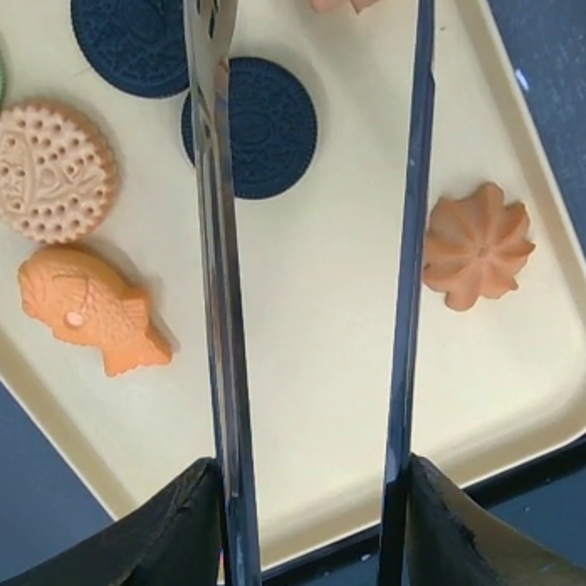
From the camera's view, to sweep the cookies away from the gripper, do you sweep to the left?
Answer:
yes
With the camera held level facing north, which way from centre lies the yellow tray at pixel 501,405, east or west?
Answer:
east
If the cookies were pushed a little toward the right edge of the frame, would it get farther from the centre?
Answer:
no
